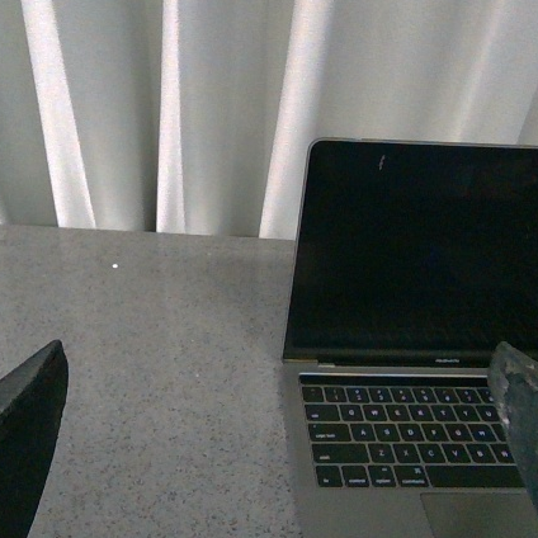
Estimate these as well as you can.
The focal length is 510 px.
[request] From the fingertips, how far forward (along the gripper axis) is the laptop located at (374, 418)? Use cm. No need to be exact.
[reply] 20 centimeters
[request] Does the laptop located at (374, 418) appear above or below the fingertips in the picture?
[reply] Below
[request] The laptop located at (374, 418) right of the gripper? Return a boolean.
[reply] True
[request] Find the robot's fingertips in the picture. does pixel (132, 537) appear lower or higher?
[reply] Lower
